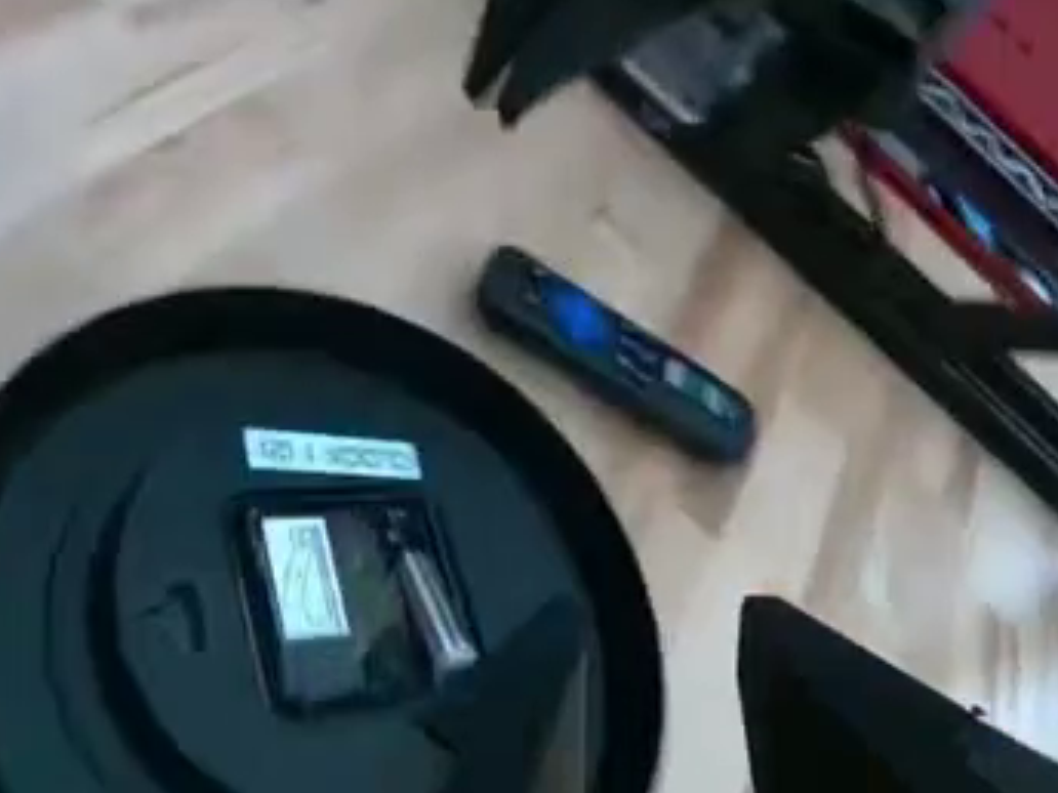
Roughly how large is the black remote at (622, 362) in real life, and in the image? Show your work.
True size ≈ 14.1 cm
Edge pixels: (484, 273), (750, 445)
Apparent size = √((750 − 484)² + (445 − 273)²) = 317 px
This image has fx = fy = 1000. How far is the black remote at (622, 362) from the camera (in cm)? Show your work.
Distance = focal length × true size ÷ apparent size = 1000 × 14.1 ÷ 317 = 44.5 cm
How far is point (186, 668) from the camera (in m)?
0.244
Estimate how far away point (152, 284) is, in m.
0.331
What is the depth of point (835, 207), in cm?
57.8
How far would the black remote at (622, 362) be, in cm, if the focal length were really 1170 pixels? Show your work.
Distance = focal length × true size ÷ apparent size = 1170 × 14.1 ÷ 317 = 52.0 cm
